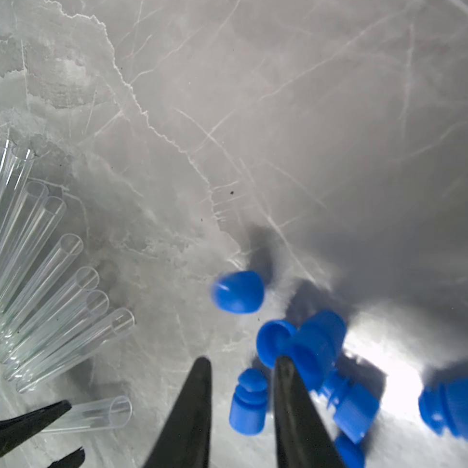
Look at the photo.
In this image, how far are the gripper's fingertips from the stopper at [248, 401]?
0.053m
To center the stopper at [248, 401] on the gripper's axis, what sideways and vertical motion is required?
0.006m right; 0.048m down
